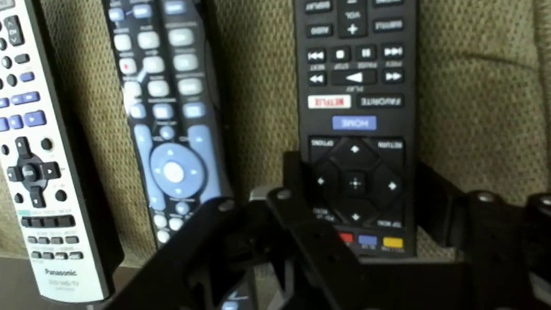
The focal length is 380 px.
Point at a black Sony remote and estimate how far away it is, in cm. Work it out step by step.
Pixel: (353, 40)
Edges: (297, 98), (416, 98)
Size in the image = 416 - 297 = 119 px
Actual size ~ 4.3 cm
Distance from the camera = focal length * actual size / size in the image = 380 * 4.3 / 119 = 13.7 cm
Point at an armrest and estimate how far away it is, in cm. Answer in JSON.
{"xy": [482, 93], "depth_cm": 14.2}
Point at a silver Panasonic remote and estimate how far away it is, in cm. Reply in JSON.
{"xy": [43, 144], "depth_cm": 19.6}
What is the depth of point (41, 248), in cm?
21.6
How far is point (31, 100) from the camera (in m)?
0.192
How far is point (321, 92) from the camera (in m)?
0.142
